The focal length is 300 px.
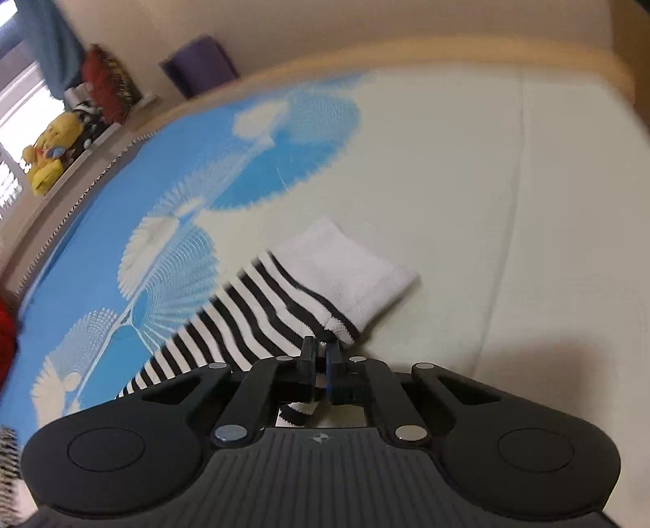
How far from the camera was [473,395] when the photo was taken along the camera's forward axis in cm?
7.1

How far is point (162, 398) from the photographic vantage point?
68mm

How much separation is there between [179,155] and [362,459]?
65.7 centimetres

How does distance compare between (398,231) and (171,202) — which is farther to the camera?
(171,202)

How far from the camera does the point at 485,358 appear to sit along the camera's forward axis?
0.148 m

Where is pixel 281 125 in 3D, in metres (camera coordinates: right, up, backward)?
(-0.068, 0.216, -0.441)

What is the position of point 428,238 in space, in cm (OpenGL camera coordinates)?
(7.6, 1.9, -21.4)

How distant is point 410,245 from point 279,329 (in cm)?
11.1

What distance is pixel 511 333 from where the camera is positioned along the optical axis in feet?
0.491

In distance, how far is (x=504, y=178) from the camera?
0.219m

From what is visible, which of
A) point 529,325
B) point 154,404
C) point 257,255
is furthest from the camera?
point 257,255

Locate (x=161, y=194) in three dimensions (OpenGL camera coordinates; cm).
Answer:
(-28.8, 12.4, -47.6)

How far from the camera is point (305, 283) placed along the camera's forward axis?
219 millimetres

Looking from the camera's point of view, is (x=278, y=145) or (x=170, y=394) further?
(x=278, y=145)

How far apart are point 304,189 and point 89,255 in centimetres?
48.9

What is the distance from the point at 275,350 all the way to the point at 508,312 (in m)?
0.149

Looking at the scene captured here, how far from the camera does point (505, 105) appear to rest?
11.20 inches

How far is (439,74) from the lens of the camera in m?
0.374

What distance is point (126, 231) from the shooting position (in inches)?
17.83

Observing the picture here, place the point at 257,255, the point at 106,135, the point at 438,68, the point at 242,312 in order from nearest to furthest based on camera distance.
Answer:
the point at 242,312 → the point at 257,255 → the point at 438,68 → the point at 106,135

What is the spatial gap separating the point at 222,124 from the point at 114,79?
32.38 inches

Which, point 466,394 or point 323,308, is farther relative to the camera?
point 323,308

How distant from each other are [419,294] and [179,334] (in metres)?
0.192
